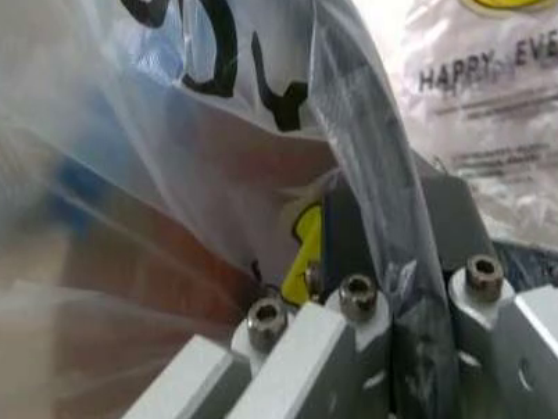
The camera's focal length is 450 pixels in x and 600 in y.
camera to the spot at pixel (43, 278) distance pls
19.1 cm
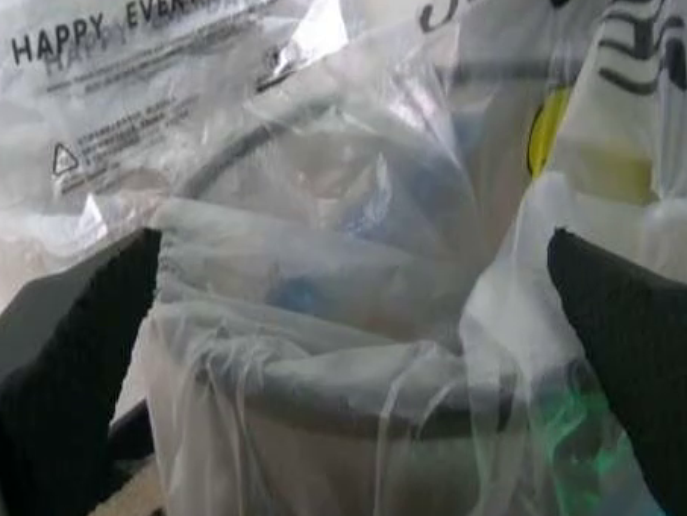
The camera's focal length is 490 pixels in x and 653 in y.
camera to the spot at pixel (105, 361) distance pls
9.8 cm
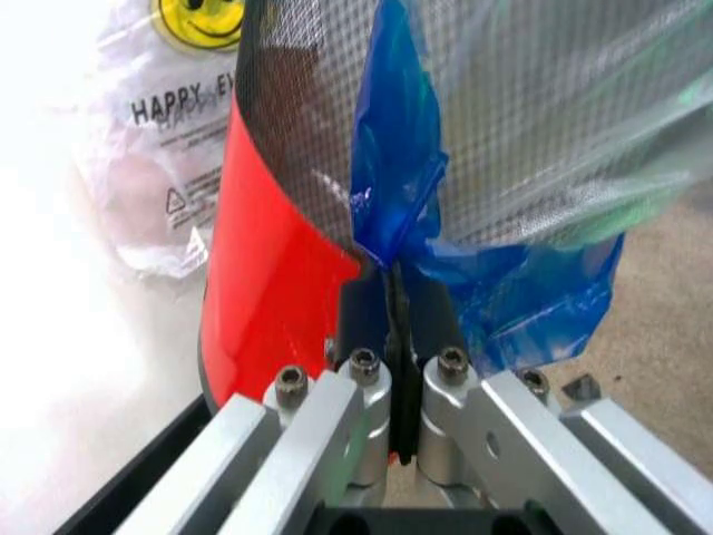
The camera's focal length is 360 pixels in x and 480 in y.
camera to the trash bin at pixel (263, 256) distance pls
17.7 cm
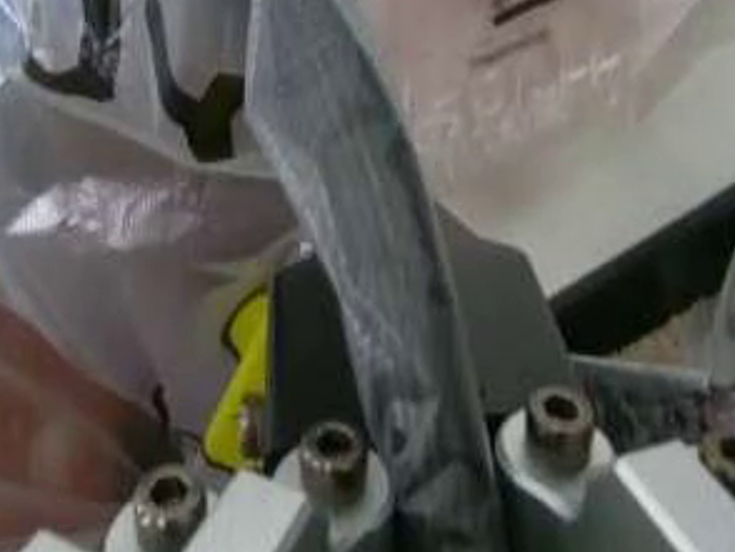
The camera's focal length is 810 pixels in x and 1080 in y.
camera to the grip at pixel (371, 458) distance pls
9.8 cm
